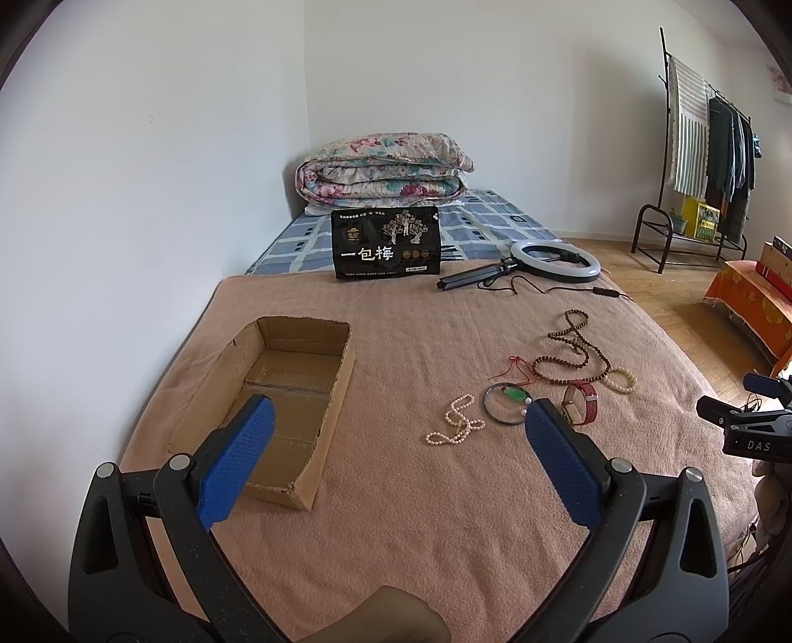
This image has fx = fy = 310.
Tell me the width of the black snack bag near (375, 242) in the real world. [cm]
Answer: Close to 15.0 cm.
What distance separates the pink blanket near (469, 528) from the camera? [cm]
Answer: The camera is 23.7 cm from the pink blanket near (469, 528).
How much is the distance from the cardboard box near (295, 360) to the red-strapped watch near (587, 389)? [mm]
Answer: Approximately 408 mm.
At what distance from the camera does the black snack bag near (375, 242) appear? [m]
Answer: It's 0.646 m away.
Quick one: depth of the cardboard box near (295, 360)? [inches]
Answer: The depth is 17.5 in.
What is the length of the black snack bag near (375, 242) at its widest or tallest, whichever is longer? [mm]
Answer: Around 235 mm, longest side.
